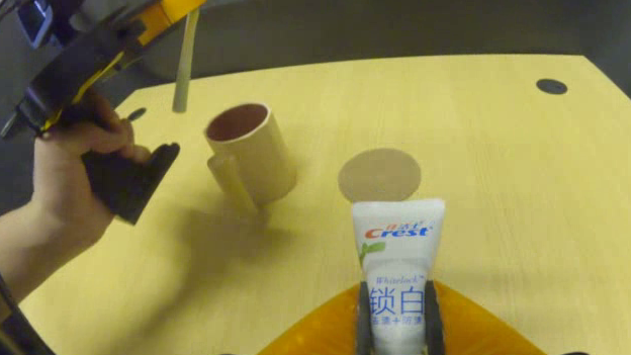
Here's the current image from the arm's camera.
The toothpaste @ <397, 277> or the tabletop @ <563, 227>: which one is nearer the camera?
toothpaste
The spot at pixel <612, 233> or the coaster @ <379, 174>: which one is nearer the camera?
spot at pixel <612, 233>
The spot at pixel <493, 168> or the spot at pixel <598, 220>: which one is nearer the camera?
spot at pixel <598, 220>
